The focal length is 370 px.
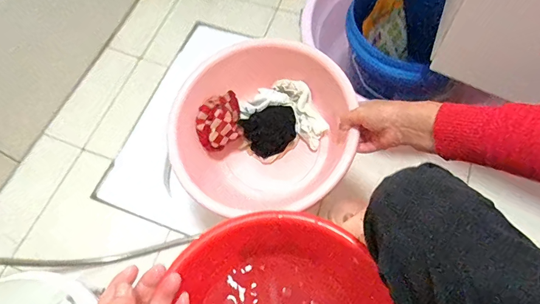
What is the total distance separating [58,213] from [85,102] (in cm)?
29.2

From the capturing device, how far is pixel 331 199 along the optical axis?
781 millimetres

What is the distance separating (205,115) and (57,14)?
0.595 meters

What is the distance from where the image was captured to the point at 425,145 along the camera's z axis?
1.497 feet

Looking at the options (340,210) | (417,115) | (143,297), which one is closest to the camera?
(143,297)

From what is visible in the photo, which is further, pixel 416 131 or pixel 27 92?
pixel 27 92

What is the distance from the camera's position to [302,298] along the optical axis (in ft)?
2.064

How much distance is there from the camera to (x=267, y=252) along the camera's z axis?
647mm

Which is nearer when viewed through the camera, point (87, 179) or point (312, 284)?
point (312, 284)

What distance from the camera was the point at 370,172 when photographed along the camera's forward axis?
0.777 metres

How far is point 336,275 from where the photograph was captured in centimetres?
63.4

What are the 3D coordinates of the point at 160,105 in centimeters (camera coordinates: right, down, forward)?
(-26.6, -11.3, 89.3)

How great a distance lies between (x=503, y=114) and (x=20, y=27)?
0.991 m

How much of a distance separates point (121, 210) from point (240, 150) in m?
0.345

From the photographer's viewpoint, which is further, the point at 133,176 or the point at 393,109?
the point at 133,176

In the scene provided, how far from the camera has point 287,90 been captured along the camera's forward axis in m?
0.626

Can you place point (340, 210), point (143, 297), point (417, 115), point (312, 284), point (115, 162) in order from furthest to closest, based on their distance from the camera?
1. point (115, 162)
2. point (340, 210)
3. point (312, 284)
4. point (417, 115)
5. point (143, 297)

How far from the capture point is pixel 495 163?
1.316 feet

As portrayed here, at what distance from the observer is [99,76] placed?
3.200ft

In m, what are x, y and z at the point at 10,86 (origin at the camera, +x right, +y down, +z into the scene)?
(-0.603, -0.153, 0.852)

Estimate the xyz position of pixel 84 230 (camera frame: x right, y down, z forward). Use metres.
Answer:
(-0.403, 0.171, 0.797)

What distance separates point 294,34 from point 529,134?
632mm

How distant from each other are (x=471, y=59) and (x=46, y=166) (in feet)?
3.057
